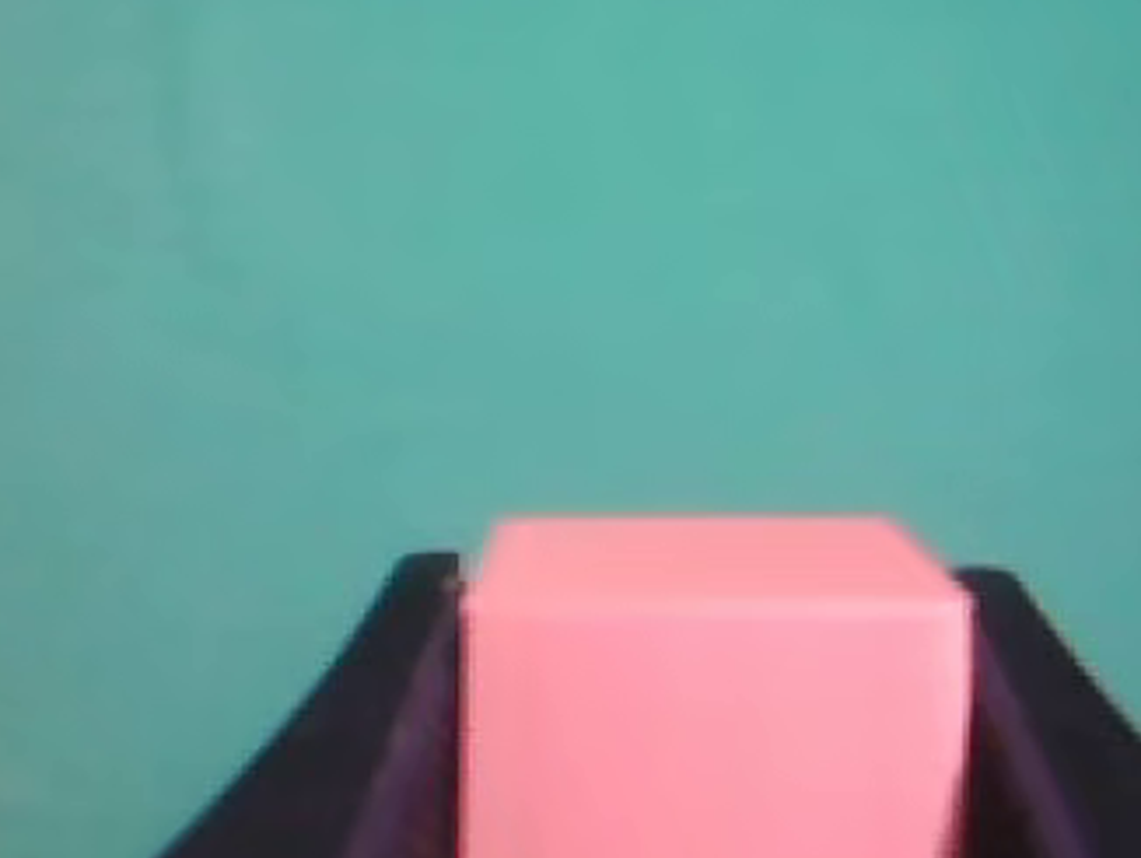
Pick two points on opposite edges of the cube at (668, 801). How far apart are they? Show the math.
True size ~ 2.8 cm
Edge pixels: (463, 801), (960, 801)
Size in the image = 960 - 463 = 497 px
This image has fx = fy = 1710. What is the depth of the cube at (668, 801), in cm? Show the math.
Distance = focal length * true size / size in the image = 1710 * 2.8 / 497 = 9.6 cm
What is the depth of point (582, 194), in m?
0.380
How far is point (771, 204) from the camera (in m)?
0.379
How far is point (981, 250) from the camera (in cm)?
37.4
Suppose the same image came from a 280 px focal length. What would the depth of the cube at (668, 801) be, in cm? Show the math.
Distance = focal length * true size / size in the image = 280 * 2.8 / 497 = 1.6 cm
